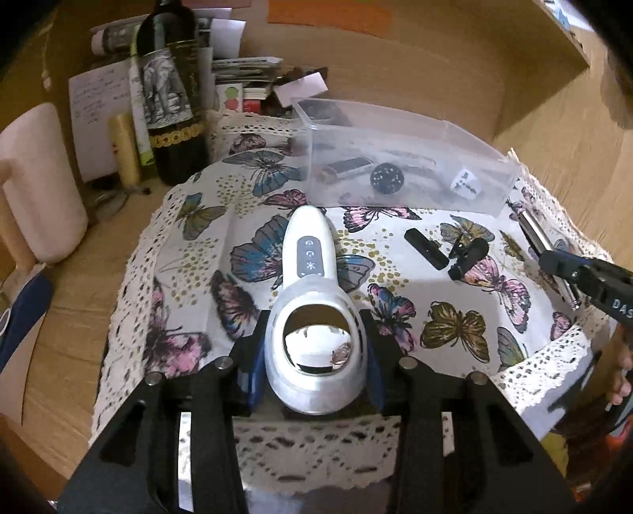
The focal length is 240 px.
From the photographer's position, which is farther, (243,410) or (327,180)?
(327,180)

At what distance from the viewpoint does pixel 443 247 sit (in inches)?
7.58

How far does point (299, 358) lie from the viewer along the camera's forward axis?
82mm

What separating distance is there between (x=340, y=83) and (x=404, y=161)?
0.27 meters

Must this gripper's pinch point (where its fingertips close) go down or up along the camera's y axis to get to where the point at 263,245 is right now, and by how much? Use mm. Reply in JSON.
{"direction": "up", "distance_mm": 42}

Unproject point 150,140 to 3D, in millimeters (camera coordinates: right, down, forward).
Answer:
(-181, -126, 197)

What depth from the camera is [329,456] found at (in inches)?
3.08

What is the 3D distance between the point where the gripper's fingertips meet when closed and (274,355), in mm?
48

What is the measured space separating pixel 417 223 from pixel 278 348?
0.583 feet

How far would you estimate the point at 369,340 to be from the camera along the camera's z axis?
0.300 feet

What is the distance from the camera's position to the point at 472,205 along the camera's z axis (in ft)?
0.78

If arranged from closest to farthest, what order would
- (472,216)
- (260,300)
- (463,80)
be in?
(260,300) < (472,216) < (463,80)

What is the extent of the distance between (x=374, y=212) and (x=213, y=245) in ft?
0.46

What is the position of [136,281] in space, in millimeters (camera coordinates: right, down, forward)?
(-126, 18, 134)

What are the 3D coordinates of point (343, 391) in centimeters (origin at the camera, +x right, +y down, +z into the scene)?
(1.0, 5.1, 8.0)

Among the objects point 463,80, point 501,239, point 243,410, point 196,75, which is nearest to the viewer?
point 243,410

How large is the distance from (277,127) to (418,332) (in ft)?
0.95

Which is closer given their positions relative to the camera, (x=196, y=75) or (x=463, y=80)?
(x=196, y=75)

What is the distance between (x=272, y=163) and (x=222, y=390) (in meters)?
0.24

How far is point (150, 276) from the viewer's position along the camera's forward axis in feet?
0.45

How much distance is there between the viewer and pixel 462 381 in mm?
66

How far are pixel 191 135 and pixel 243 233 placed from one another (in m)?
0.14

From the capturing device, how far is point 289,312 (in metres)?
0.10

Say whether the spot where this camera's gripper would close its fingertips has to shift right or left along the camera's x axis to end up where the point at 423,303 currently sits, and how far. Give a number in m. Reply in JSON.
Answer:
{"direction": "right", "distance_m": 0.071}

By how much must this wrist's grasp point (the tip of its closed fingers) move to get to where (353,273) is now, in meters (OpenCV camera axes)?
(0.024, -0.023, 0.031)

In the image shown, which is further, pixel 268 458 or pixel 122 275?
pixel 122 275

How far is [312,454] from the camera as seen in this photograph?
78mm
